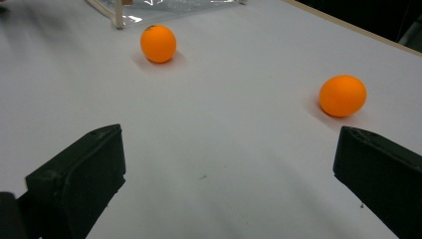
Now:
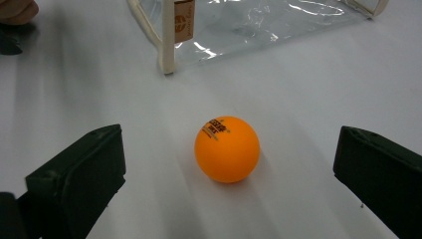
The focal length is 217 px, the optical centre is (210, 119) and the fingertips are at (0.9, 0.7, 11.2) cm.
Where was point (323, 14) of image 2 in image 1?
[215, 1]
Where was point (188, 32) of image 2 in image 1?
[130, 0]
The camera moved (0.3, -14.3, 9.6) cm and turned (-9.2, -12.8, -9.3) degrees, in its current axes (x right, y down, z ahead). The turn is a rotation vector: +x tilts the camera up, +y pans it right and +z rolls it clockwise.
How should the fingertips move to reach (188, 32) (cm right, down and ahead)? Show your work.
Same point in image 1: (130, 0)
Lens distortion: small
With the camera's turn undone = (130, 0) rotated by (9.2, 12.8, 9.3) degrees = (200, -51)
Parallax in y = -51 - 32 = -83 px
Pixels from centre = -51 - 119 = -170 px
Depth = (focal length * move down - pixels from centre * move ahead) / parallax = (217 * (-14.3) - (-170) * 9.6) / (-83) = (-3103.1 - (-1632)) / (-83) = -1471.1 / (-83) = 17.7 cm
Right of the camera = (x - centre x) * depth / focal length = (188 - 210) * 17.7 / 217 = -1.8 cm
Down from the camera = (y - centre y) * depth / focal length = (32 - 119) * 17.7 / 217 = -7.1 cm
From the fingertips = (right, down, depth) - fingertips = (-1.8, -7.1, 17.7) - (0.9, 0.7, 11.2) = (-2.7, -7.8, 6.5) cm
Would closing now pinch that exact spot? no
